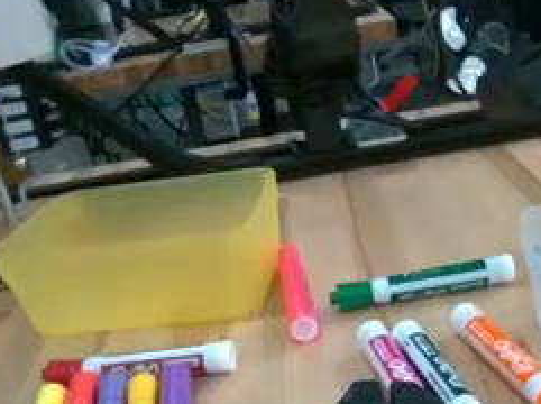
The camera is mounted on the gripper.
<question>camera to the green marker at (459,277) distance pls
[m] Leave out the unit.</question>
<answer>0.478</answer>
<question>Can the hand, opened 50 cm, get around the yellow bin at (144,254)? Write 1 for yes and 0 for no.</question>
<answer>1</answer>
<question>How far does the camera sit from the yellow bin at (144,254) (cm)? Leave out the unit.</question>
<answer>47.8</answer>
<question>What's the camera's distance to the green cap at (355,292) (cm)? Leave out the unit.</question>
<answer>47.9</answer>
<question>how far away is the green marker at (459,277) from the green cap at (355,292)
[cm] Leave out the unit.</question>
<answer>6.8</answer>
